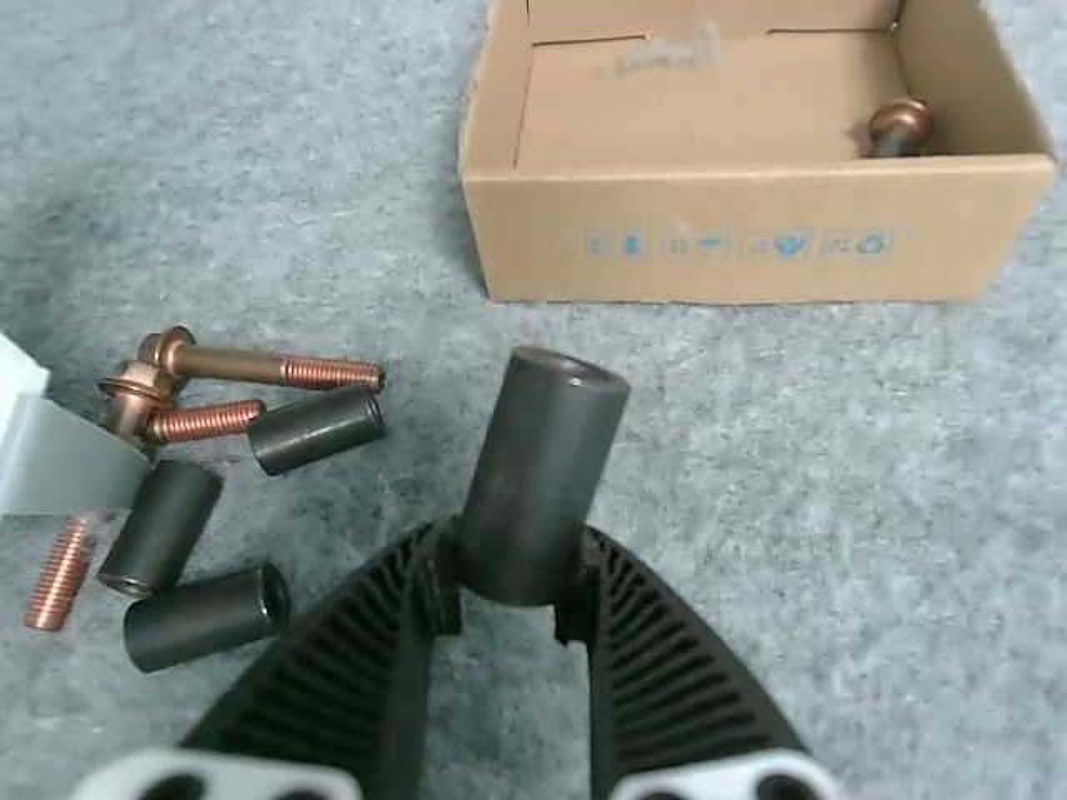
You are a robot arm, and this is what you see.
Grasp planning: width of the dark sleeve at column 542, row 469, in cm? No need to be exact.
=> 2 centimeters
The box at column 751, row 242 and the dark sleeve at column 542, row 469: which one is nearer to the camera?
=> The dark sleeve
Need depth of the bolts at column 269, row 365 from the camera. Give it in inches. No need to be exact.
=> 9 inches
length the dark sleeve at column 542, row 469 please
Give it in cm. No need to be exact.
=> 4 centimeters
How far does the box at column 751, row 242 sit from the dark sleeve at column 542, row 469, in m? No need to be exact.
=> 0.13 meters
